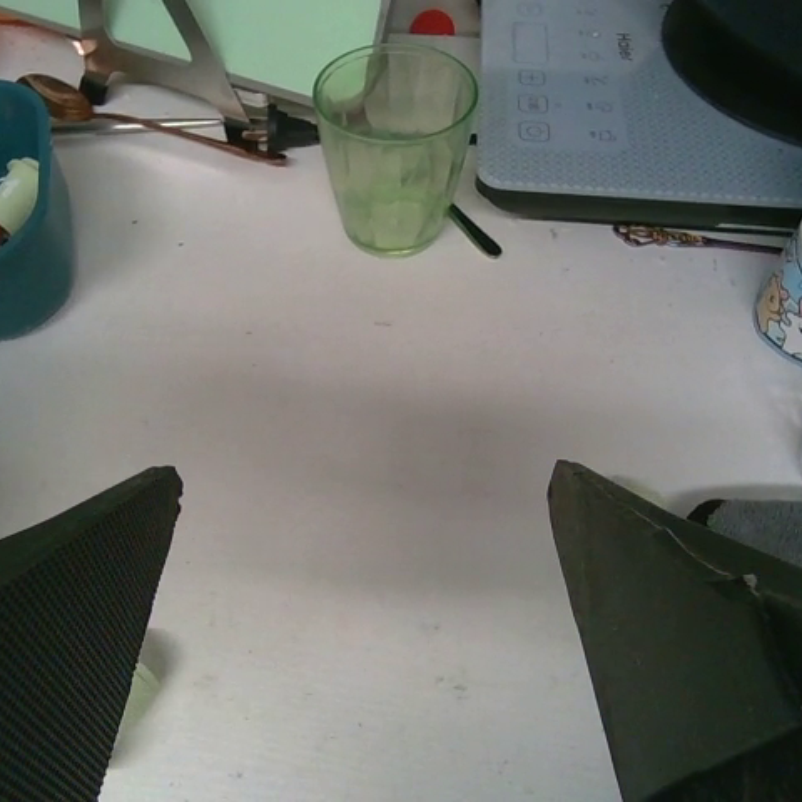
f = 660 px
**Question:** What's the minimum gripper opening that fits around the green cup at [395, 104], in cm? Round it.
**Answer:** about 7 cm

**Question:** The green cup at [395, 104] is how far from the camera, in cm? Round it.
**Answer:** about 37 cm

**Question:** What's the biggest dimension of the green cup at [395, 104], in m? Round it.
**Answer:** about 0.11 m

